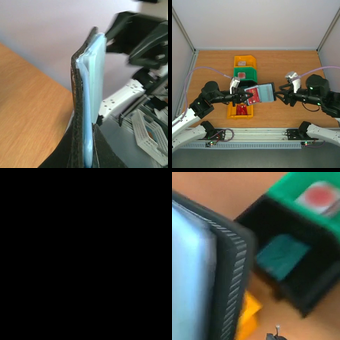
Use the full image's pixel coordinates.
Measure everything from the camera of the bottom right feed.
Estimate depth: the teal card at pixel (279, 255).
20.9 in or so.
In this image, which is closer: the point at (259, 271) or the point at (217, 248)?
The point at (217, 248) is nearer.
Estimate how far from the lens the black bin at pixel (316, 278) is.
The black bin at pixel (316, 278) sits about 20.0 in away.
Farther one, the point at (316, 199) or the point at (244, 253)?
The point at (316, 199) is deeper.
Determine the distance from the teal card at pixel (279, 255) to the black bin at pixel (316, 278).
roughly 2.8 in
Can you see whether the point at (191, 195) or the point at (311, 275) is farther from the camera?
The point at (191, 195), by depth.
